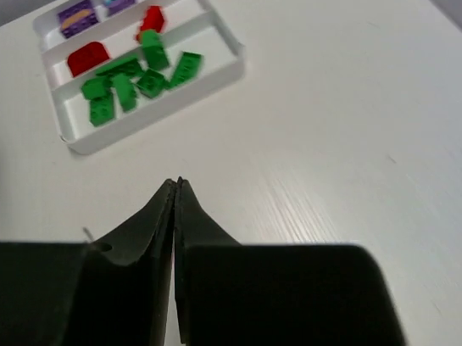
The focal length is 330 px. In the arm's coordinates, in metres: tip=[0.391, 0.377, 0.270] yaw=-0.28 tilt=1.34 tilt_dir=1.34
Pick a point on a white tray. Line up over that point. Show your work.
White tray: pixel (195, 30)
Where the gripper would land: (228, 260)
Gap right in the picture ≈ -0.035 m
Gap up in the picture ≈ 0.324 m
Picture right, in the arm's axes = (cos(yaw), sin(yaw)) = (cos(-0.28), sin(-0.28)) = (0.961, -0.276)
Picture up, in the arm's axes = (-sin(yaw), cos(yaw)) = (0.276, 0.961)
Move = gap right × picture right + gap up × picture up = -0.035 × (0.961, -0.276) + 0.324 × (0.276, 0.961) = (0.056, 0.321) m
Target = tip + move = (0.391, 0.377) + (0.056, 0.321) = (0.447, 0.698) m
Length of the move = √(0.056² + 0.321²) = 0.326 m
Lined up before the move (within 0.02 m)? 0.326 ≥ 0.02, so no
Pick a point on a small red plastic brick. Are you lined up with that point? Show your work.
Small red plastic brick: pixel (91, 55)
Where the gripper would land: (228, 260)
Gap right in the picture ≈ -0.182 m
Gap up in the picture ≈ 0.279 m
Picture right, in the arm's axes = (cos(yaw), sin(yaw)) = (cos(-0.28), sin(-0.28)) = (0.961, -0.276)
Picture up, in the arm's axes = (-sin(yaw), cos(yaw)) = (0.276, 0.961)
Move = gap right × picture right + gap up × picture up = -0.182 × (0.961, -0.276) + 0.279 × (0.276, 0.961) = (-0.098, 0.318) m
Target = tip + move = (0.391, 0.377) + (-0.098, 0.318) = (0.293, 0.695) m
Length of the move = √((-0.098)² + 0.318²) = 0.333 m
Lined up (within 0.02 m)? 0.333 ≥ 0.02, so no
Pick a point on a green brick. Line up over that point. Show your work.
Green brick: pixel (155, 56)
Where the gripper would land: (228, 260)
Gap right in the picture ≈ -0.086 m
Gap up in the picture ≈ 0.262 m
Picture right, in the arm's axes = (cos(yaw), sin(yaw)) = (cos(-0.28), sin(-0.28)) = (0.961, -0.276)
Picture up, in the arm's axes = (-sin(yaw), cos(yaw)) = (0.276, 0.961)
Move = gap right × picture right + gap up × picture up = -0.086 × (0.961, -0.276) + 0.262 × (0.276, 0.961) = (-0.010, 0.276) m
Target = tip + move = (0.391, 0.377) + (-0.010, 0.276) = (0.381, 0.653) m
Length of the move = √((-0.010)² + 0.276²) = 0.276 m
Lined up before the move (within 0.02 m)? 0.276 ≥ 0.02, so no
